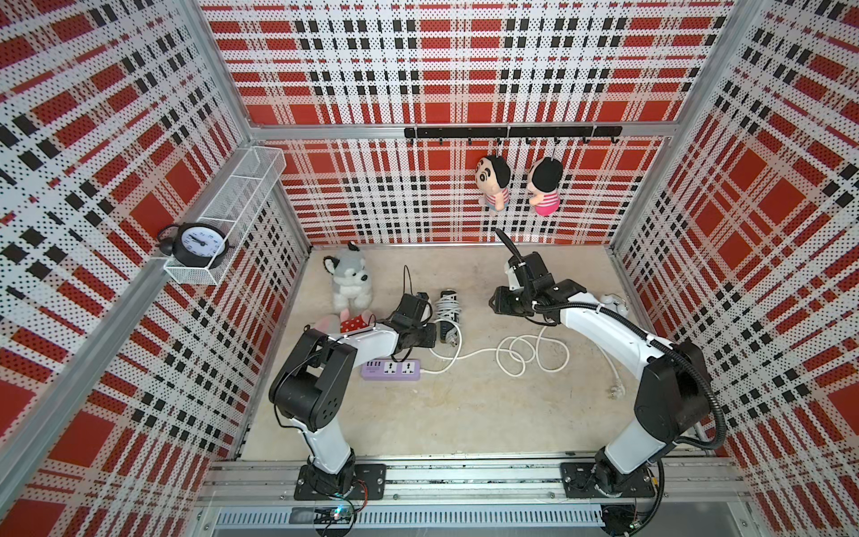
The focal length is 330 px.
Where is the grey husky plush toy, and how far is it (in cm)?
(351, 291), 99.7 cm
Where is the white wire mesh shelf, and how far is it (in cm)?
(249, 177), 80.2 cm
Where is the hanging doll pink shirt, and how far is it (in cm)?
(543, 190), 98.5 cm
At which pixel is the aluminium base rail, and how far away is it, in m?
(425, 496), 0.741 m
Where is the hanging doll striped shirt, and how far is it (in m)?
(492, 173), 0.929 m
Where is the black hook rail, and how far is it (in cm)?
(557, 132), 90.9 cm
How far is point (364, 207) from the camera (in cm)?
115.7
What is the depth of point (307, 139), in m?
0.95
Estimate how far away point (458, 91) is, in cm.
85.5
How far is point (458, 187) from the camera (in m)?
1.10
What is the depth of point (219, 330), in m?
0.81
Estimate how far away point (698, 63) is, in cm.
80.9
